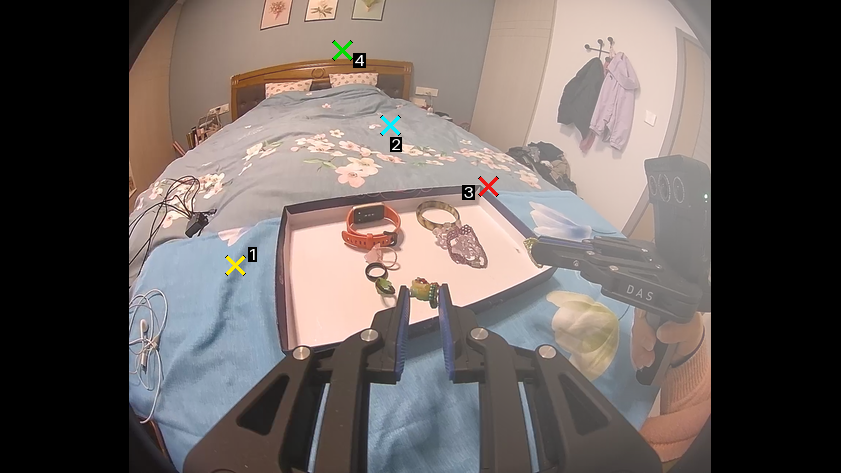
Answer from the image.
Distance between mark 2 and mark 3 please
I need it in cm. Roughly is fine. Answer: 71 centimeters
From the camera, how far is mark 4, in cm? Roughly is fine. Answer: 145 centimeters
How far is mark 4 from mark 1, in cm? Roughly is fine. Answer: 223 centimeters
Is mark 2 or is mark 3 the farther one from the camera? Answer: mark 2
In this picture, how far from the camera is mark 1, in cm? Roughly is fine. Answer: 18 centimeters
